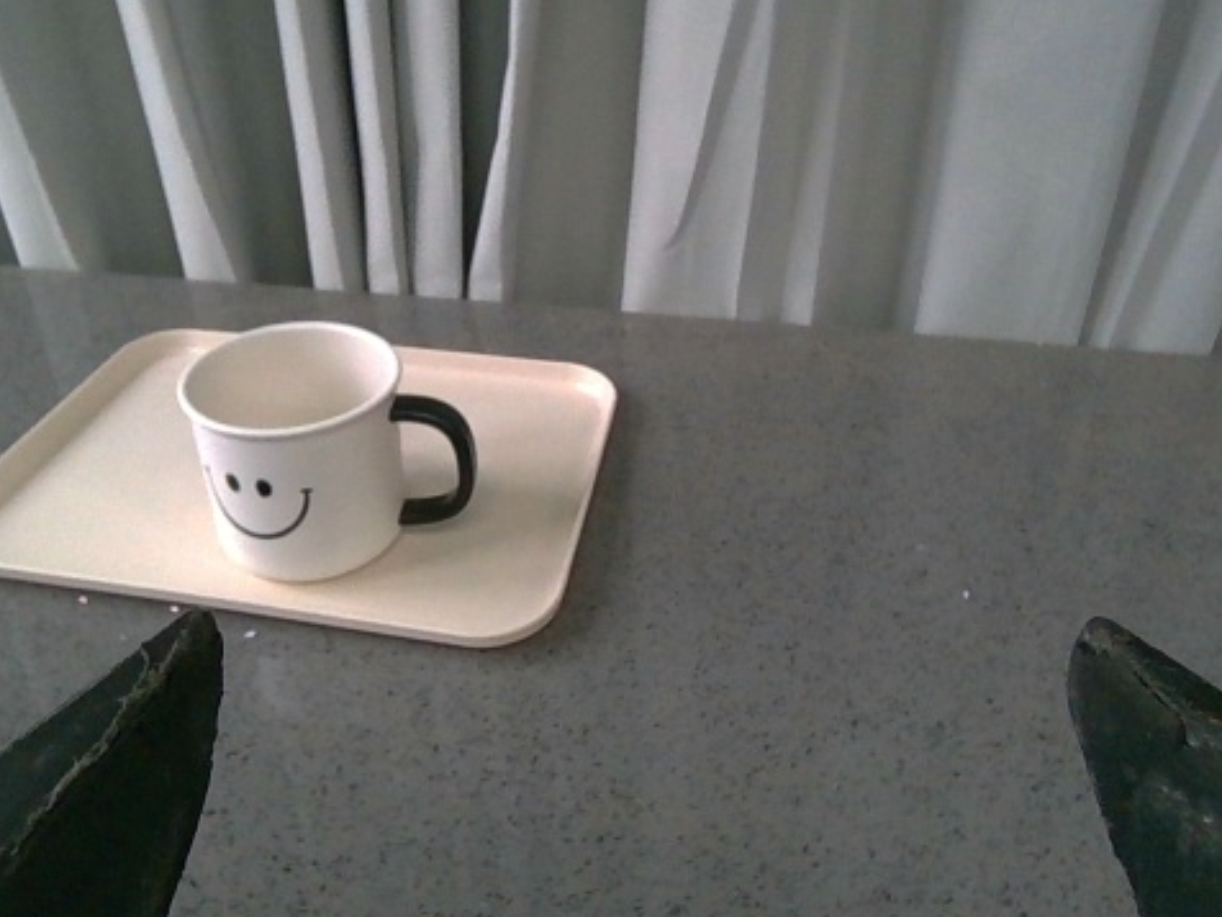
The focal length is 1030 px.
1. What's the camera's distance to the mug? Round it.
17 inches.
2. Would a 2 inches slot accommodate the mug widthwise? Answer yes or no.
No.
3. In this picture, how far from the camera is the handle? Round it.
17 inches.
